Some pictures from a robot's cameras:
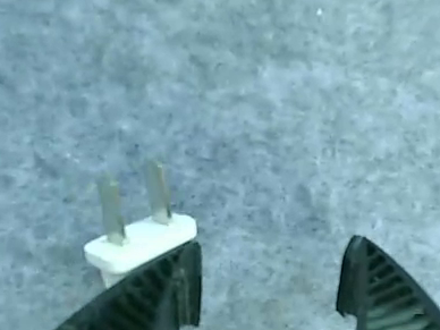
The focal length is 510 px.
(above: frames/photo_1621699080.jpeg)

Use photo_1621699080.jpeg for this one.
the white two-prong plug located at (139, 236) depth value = 11.9 centimeters
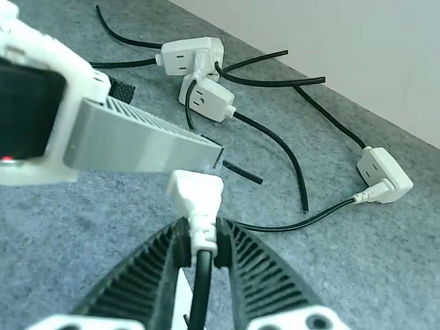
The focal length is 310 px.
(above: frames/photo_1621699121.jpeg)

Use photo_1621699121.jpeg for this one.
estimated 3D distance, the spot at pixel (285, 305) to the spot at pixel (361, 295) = 17.0 centimeters
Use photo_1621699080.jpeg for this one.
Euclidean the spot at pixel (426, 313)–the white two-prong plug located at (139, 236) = 6.3 centimeters
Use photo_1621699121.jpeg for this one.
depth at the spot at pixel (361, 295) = 22.0 centimeters
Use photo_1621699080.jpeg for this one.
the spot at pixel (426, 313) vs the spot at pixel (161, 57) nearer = The spot at pixel (426, 313)
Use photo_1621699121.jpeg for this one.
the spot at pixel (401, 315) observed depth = 21.9 centimeters
